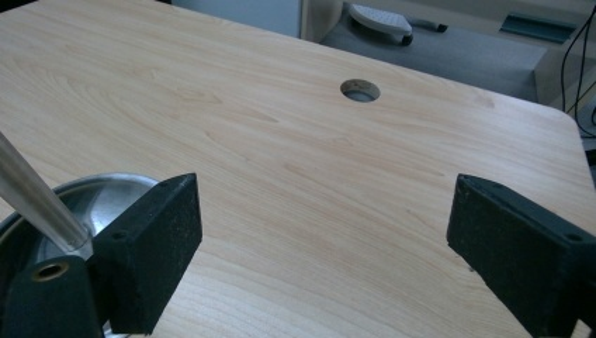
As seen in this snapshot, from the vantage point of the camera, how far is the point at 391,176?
289 millimetres

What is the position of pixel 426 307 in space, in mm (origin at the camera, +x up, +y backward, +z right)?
(-96, -210, 89)

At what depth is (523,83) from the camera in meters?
1.593

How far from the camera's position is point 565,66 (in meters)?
1.253

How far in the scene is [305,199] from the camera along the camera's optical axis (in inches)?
10.47

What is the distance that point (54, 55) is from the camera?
39.6cm

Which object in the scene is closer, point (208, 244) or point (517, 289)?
point (517, 289)

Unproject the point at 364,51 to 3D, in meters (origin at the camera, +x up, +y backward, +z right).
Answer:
(0.661, -1.722, 0.380)

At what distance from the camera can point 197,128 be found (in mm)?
318

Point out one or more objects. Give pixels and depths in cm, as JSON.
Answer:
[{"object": "pole", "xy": [38, 197], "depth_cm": 16.8}]

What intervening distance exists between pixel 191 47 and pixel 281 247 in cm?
33.3

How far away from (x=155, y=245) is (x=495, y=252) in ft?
0.275

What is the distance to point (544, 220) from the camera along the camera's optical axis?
6.7cm

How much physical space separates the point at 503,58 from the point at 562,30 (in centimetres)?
69.9

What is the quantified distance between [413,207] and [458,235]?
182 millimetres

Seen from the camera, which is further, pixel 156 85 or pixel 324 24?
pixel 324 24

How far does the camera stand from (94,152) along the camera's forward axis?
28.7 cm

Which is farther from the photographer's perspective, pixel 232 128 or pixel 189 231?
pixel 232 128
